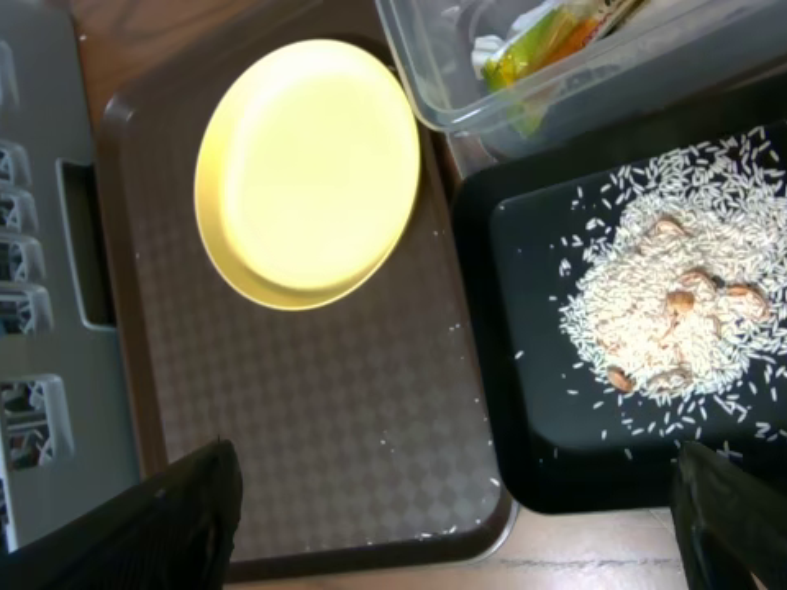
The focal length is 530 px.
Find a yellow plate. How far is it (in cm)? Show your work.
Position in the image: (307, 166)
Edge pixels: (307, 41), (307, 308)
Size in pixels = 308 - 41 = 267 px
Real size ≈ 18.5 cm
Distance = focal length · real size / size in pixels = 530 · 18.5 / 267 = 36.7 cm
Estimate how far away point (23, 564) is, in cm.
6.2
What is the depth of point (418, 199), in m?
0.346
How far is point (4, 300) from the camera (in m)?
0.380
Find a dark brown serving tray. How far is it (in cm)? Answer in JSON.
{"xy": [335, 387], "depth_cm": 36.6}
